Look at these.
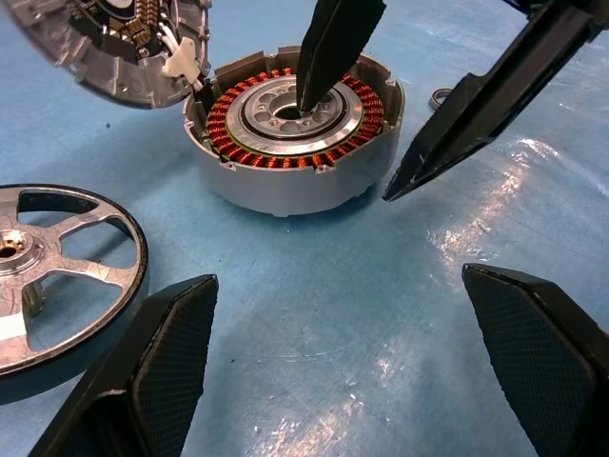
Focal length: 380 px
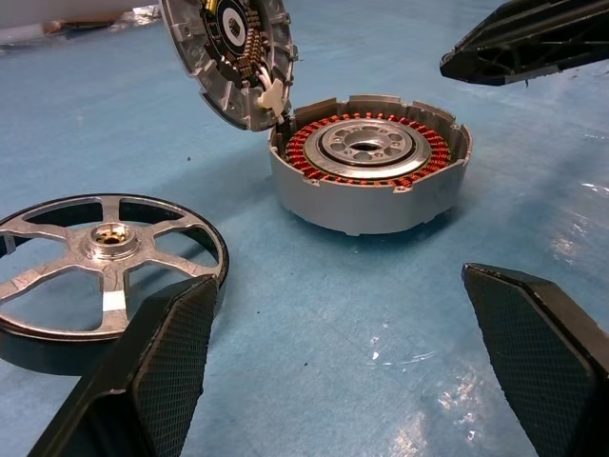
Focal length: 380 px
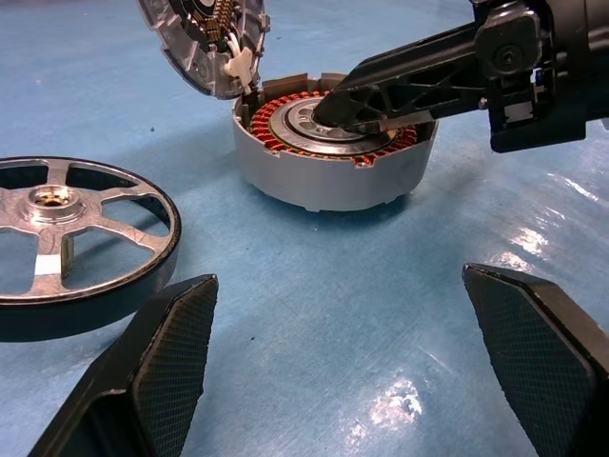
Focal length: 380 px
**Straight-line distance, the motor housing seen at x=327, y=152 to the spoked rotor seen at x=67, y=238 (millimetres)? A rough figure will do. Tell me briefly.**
roughly 100 millimetres

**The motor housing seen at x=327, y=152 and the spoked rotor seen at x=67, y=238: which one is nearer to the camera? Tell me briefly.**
The spoked rotor is the nearer one.

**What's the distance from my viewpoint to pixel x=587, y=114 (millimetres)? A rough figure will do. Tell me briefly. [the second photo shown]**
It's roughly 264 millimetres from the lens.

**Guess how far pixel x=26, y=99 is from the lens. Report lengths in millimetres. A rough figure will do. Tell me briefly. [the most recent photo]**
238 millimetres.

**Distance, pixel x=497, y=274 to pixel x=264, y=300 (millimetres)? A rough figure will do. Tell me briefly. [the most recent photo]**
That's roughly 79 millimetres.

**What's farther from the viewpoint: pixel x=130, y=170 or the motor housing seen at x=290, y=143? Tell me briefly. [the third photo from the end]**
It would be pixel x=130, y=170.

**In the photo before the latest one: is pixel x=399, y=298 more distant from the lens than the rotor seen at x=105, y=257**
Yes.

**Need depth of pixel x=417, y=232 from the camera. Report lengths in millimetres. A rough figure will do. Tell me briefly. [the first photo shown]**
Somewhere near 160 millimetres.

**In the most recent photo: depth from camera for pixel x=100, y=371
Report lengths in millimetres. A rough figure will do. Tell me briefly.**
Depth: 63 millimetres.

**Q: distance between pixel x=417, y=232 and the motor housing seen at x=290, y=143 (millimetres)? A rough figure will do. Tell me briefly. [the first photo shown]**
Around 66 millimetres, point to point.

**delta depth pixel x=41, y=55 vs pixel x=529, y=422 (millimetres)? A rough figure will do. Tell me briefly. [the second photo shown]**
317 millimetres more distance.

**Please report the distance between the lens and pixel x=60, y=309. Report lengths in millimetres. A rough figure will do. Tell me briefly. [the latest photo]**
99 millimetres from the camera.

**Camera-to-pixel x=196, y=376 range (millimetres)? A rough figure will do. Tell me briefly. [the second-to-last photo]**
Roughly 95 millimetres.

